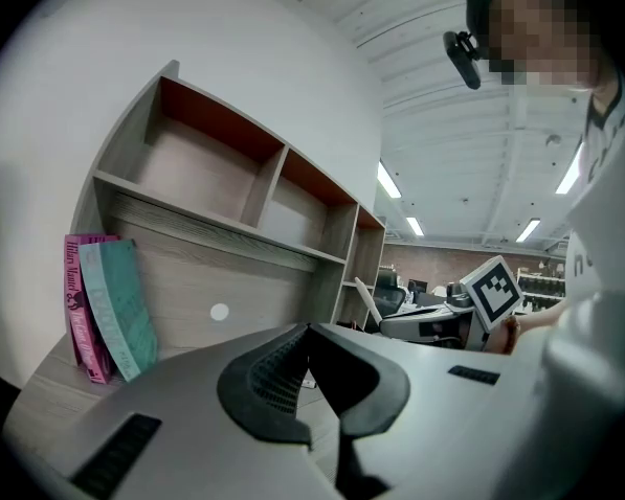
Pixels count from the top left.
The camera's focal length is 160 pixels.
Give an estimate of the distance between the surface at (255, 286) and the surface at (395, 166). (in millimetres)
roughly 2890 millimetres
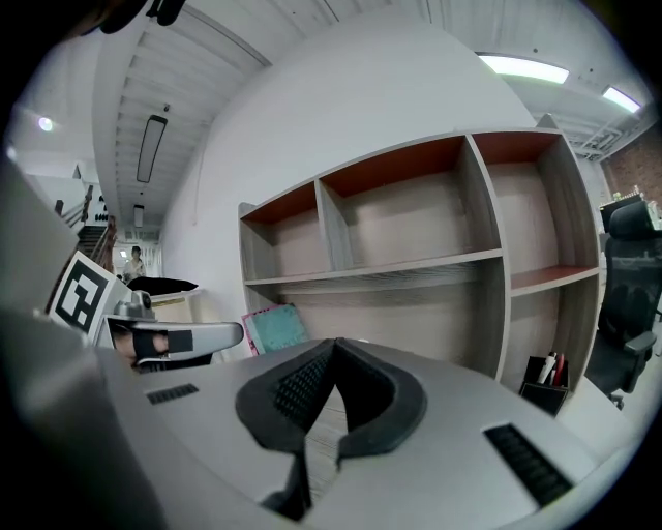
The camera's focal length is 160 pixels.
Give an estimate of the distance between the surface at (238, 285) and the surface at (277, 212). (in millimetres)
roughly 459 millimetres
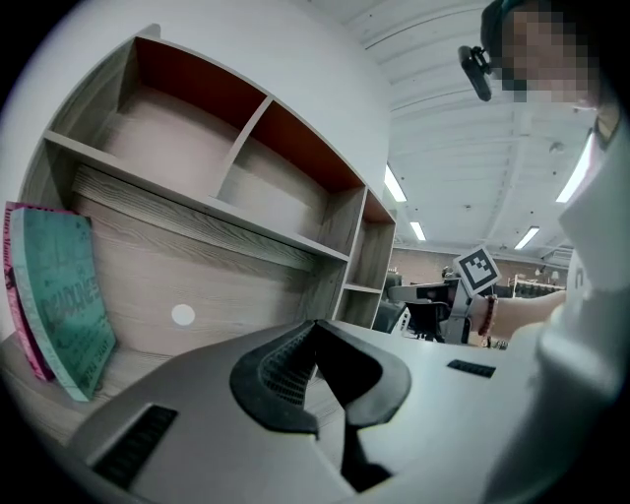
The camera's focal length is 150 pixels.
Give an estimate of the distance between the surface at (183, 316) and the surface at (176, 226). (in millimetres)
roughly 187 millimetres
